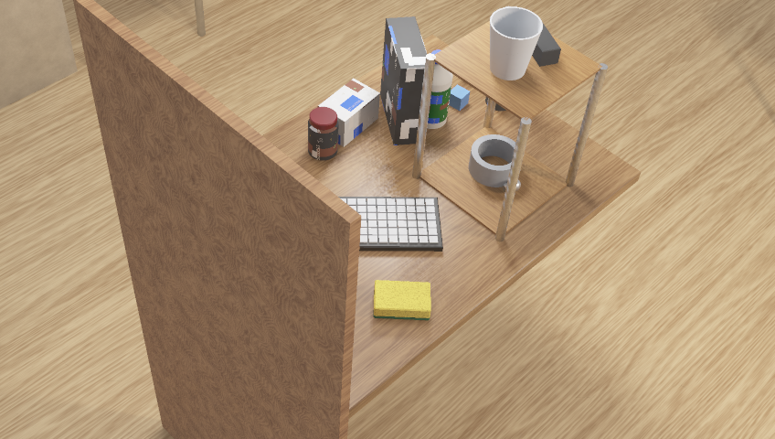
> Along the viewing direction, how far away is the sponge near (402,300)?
Around 176 cm
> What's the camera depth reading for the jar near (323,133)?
Around 196 cm
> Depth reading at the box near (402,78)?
Around 193 cm
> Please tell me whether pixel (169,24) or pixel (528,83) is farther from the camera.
Pixel (169,24)
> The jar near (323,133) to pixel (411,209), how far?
Around 23 cm
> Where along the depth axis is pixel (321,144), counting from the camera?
Around 198 cm
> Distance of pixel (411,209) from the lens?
Around 193 cm
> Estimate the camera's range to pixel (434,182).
Around 200 cm
